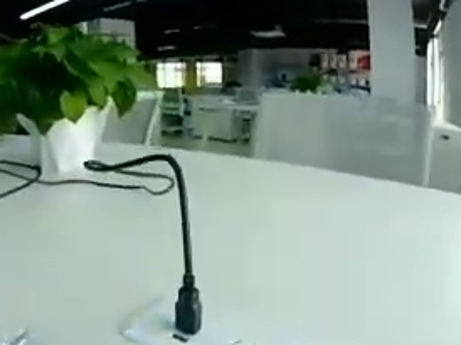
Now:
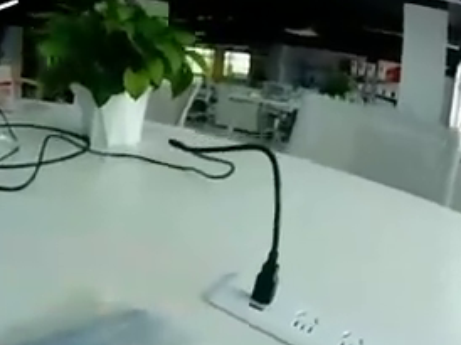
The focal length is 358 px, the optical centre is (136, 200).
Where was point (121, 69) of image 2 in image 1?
[58, 94]
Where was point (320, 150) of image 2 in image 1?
[281, 148]
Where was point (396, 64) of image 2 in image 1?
[365, 52]
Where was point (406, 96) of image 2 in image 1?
[379, 82]
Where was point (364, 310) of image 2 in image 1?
[319, 327]
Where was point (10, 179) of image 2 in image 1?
out of view
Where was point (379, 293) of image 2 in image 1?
[340, 303]
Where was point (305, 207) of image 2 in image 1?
[260, 213]
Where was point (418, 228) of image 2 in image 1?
[392, 216]
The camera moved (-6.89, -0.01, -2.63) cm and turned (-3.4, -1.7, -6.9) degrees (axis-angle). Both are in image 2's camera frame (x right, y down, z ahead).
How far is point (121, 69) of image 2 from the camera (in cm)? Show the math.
In image 1: (58, 94)
Lens distortion: too large to triangulate
Depth ≈ 63.6 cm
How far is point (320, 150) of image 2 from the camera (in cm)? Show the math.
In image 1: (281, 148)
Lens distortion: too large to triangulate
Depth ≈ 81.5 cm
